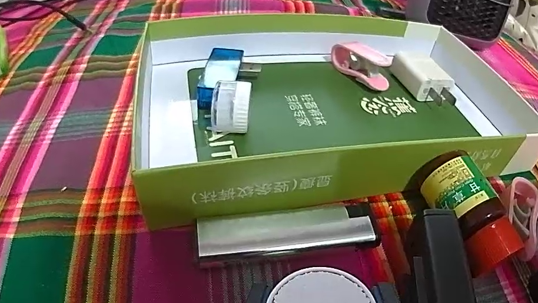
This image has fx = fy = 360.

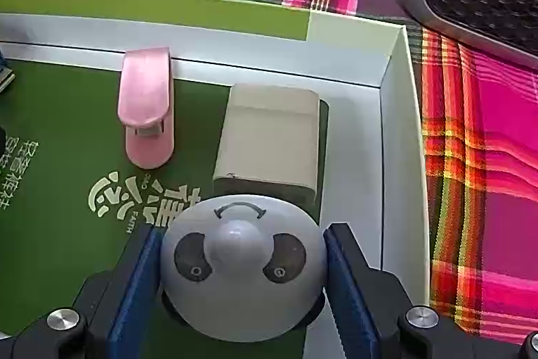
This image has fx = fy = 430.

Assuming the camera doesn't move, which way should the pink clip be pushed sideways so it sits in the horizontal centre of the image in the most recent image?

right

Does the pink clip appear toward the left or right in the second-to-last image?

right

